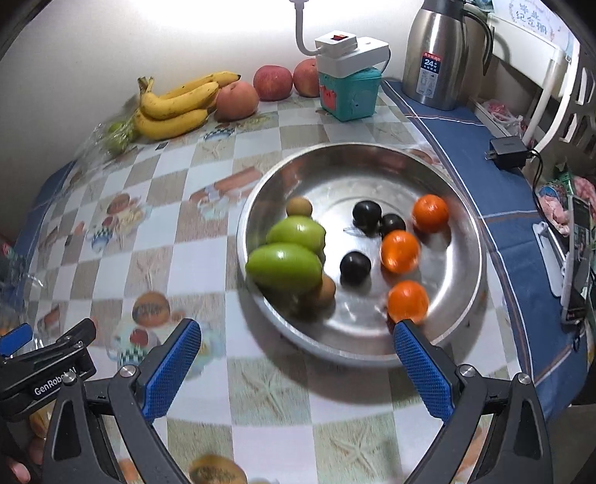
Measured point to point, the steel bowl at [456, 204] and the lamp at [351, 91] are 0.209 meters apart.
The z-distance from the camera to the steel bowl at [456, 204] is 0.208 meters.
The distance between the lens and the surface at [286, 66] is 0.382 meters.
